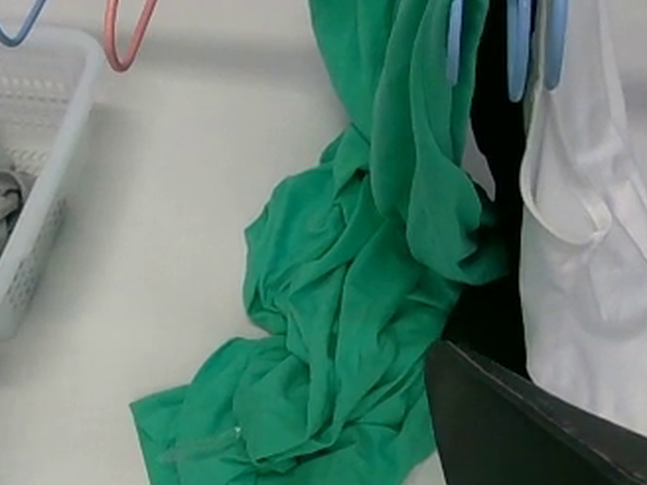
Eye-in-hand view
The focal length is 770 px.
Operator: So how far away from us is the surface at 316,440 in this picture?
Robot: The surface at 316,440 is at a depth of 44.8 centimetres.
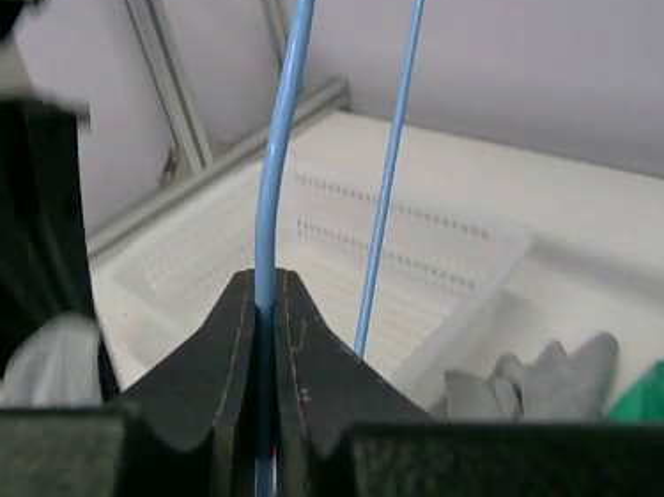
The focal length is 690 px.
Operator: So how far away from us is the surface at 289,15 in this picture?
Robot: The surface at 289,15 is at a depth of 113.1 centimetres.
